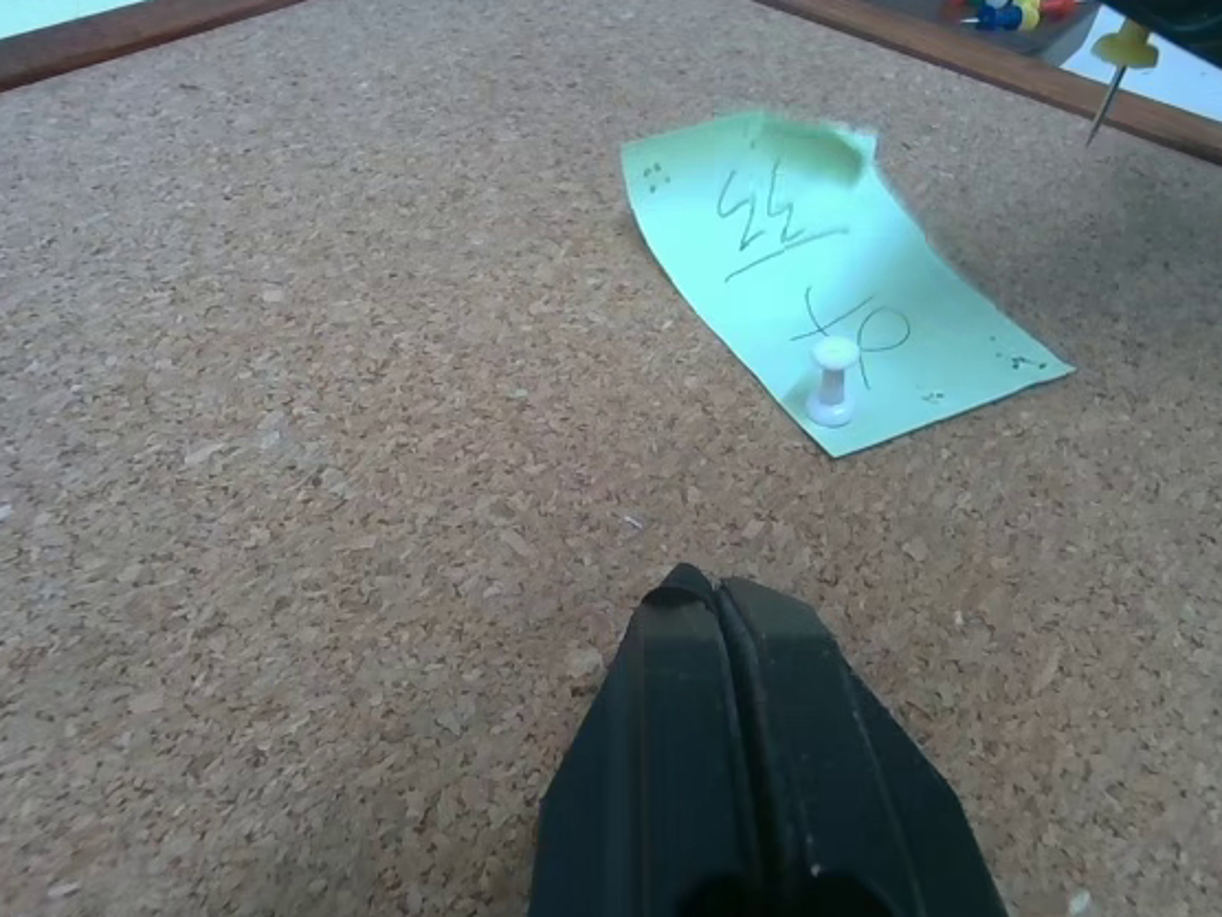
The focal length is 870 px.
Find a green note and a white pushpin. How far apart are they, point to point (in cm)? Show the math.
Green note: at (768, 216), depth ≈ 16.2 cm
White pushpin: at (836, 355), depth ≈ 12.5 cm
Gap across the image ≈ 3.4 cm
Depth gap = 16.2 − 12.5 = 3.7 cm
Total distance = √(gap across the image² + depth gap²) = √(3.4² + 3.7²) = 5.0 cm
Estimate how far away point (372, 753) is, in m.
0.09
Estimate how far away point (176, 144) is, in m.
0.17
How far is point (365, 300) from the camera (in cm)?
14.2
